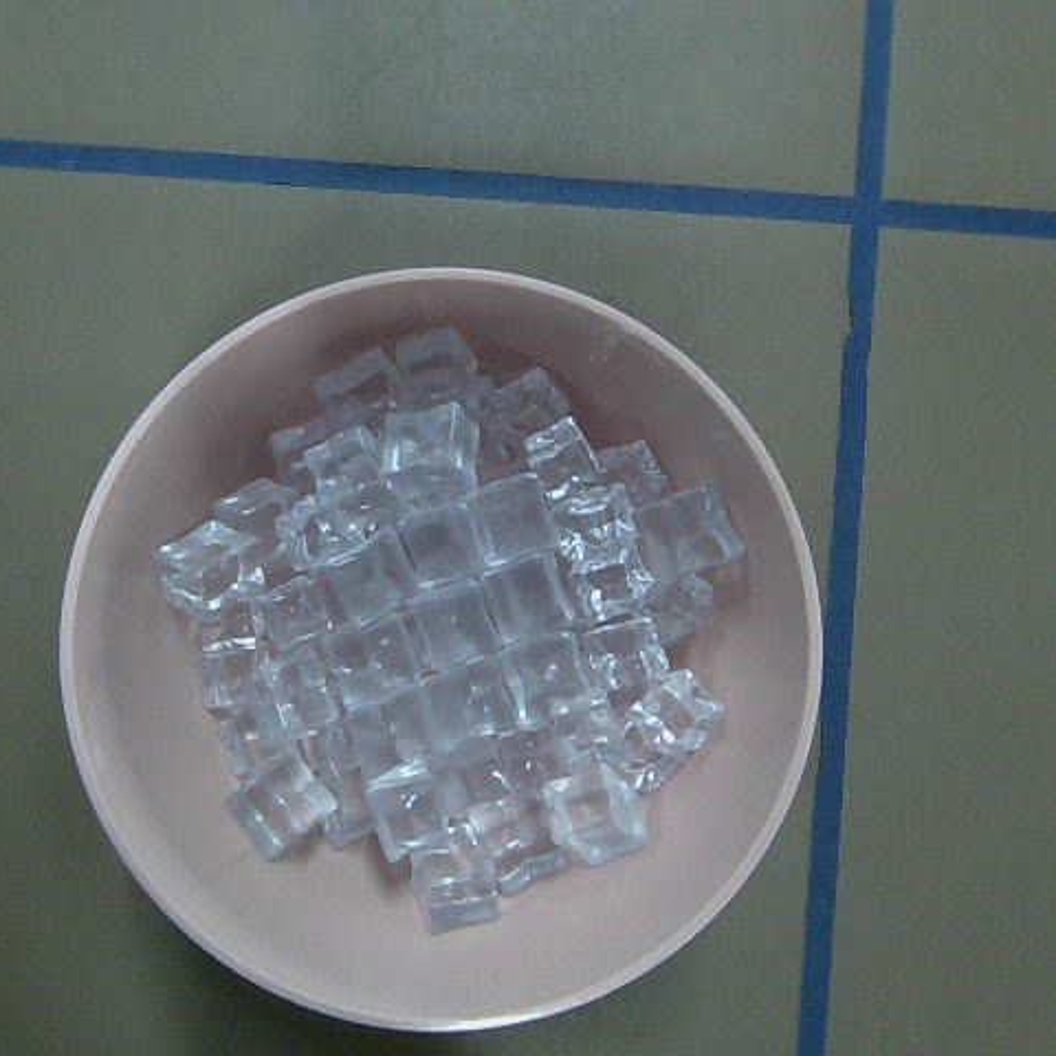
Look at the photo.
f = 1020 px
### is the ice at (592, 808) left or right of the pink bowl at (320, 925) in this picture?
right

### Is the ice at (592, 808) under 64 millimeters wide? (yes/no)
yes

